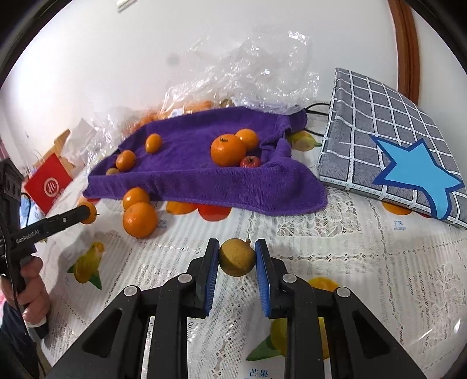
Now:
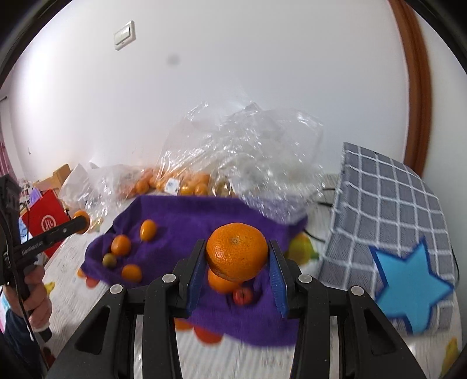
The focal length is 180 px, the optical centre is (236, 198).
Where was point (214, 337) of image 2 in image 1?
[220, 212]
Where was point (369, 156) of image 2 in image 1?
[360, 77]
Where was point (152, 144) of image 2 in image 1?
[155, 87]
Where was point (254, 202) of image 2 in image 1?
[255, 106]
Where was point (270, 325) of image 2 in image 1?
[282, 172]
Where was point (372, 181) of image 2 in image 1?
[364, 92]
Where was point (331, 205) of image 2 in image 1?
[329, 115]
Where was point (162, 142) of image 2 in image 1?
[164, 83]
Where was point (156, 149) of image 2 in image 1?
[158, 91]
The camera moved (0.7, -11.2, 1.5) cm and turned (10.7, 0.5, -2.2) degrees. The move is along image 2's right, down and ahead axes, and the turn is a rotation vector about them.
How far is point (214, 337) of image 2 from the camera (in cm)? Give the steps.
Same point in image 1: (220, 212)
Lens distortion: too large to triangulate
Depth by eye ≈ 16.1 cm
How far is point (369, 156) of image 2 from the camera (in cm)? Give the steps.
Same point in image 1: (360, 77)
Lens distortion: too large to triangulate
Depth by eye ≈ 27.4 cm
